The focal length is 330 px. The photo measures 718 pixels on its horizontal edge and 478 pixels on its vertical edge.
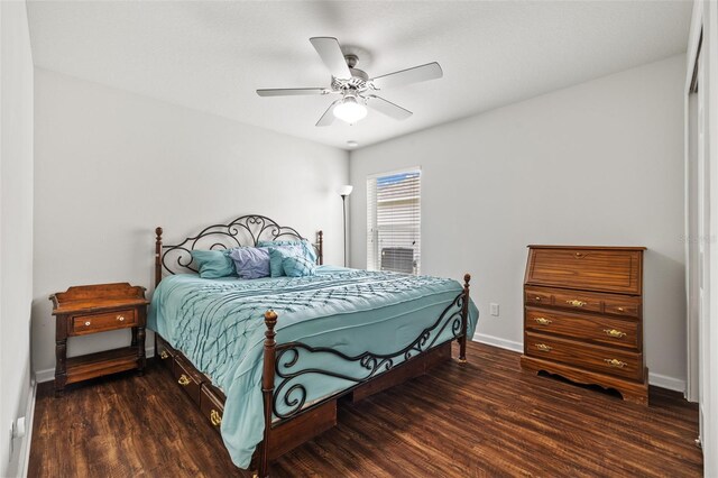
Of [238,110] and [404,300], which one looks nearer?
[404,300]

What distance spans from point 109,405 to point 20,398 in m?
0.61

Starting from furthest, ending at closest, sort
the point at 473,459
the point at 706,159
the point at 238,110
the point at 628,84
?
the point at 238,110, the point at 628,84, the point at 473,459, the point at 706,159

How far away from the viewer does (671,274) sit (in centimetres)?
259

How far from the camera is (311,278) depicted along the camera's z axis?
3271 millimetres

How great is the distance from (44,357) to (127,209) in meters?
1.37

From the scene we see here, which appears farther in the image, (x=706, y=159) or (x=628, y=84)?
(x=628, y=84)

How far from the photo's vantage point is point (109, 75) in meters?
2.83

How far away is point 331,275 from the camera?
346 cm

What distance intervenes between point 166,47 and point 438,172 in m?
3.00

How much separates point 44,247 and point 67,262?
7.6 inches

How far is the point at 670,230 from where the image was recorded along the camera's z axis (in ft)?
8.50

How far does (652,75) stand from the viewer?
2668mm

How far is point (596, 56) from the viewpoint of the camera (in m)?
2.56

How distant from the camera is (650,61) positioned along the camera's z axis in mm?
2641

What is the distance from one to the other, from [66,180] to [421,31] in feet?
10.2

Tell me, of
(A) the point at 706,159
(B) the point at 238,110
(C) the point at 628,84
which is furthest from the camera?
(B) the point at 238,110

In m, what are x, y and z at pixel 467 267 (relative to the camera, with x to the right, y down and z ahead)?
(1.26, 0.33, 3.86)

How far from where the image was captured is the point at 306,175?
4684 millimetres

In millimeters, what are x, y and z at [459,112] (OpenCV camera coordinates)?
(1116, -1403, 3672)

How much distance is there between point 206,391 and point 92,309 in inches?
50.9

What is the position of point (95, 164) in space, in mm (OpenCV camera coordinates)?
(-2354, -667, 2955)

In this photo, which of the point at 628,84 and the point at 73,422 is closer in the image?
the point at 73,422
